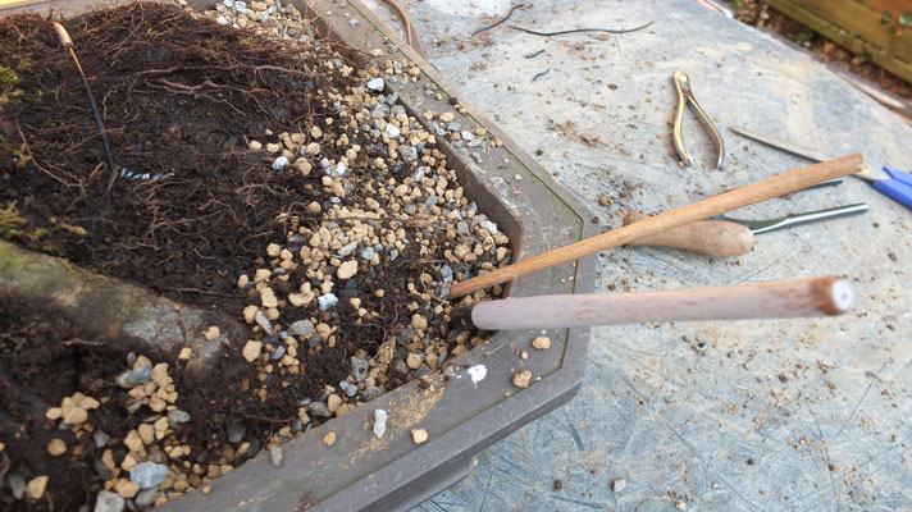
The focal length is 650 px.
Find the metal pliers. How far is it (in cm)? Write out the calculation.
Pixel: (702, 118)
Opposite edges: (675, 72), (717, 168)
Size in the image = √((717 − 675)² + (168 − 72)²) = 105 px
Real size ≈ 10.0 cm
Depth = focal length × real size / size in the image = 650 × 10.0 / 105 = 61.9 cm
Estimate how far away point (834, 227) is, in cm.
55.9
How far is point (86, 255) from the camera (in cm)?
31.8
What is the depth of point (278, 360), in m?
0.33
